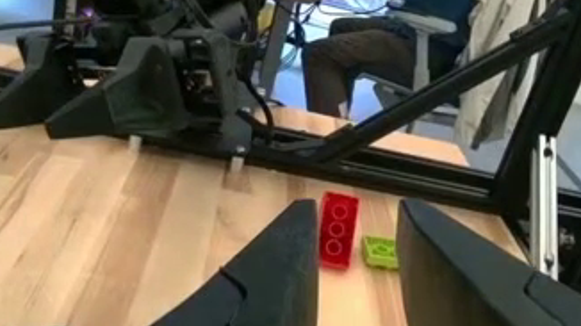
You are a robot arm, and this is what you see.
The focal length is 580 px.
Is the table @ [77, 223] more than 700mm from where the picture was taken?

No.

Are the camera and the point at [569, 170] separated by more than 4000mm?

No.

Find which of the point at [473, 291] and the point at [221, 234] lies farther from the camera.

Given the point at [473, 291] and the point at [221, 234], the farther one from the lens is the point at [221, 234].

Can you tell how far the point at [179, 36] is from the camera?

Seen from the camera, the point at [179, 36] lies at a depth of 343mm.

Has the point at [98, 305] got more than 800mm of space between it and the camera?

No.

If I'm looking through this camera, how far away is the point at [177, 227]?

Along the camera's viewing axis, the point at [177, 227] is 503mm out.

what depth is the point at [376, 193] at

The point at [376, 193] lies at roughly 641mm from the camera.

